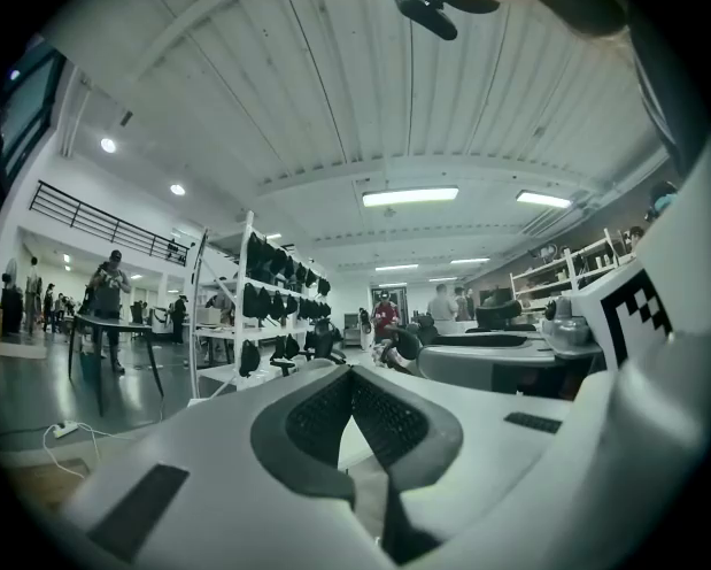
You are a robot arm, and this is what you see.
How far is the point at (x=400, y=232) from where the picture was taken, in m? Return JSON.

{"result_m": 3.686}

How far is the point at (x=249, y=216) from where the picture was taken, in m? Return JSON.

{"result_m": 1.232}

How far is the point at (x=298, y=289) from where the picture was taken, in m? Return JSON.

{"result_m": 2.344}

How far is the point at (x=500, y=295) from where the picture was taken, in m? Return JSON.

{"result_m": 4.409}

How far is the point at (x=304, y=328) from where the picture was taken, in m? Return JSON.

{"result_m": 2.183}

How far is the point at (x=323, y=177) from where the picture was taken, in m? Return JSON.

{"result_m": 1.868}

